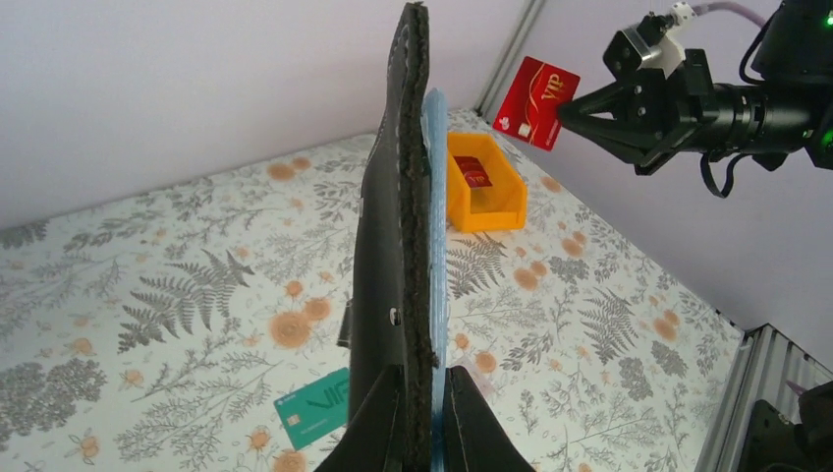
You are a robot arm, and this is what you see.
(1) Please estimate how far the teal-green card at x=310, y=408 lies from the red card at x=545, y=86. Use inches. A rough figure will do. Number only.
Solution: 15
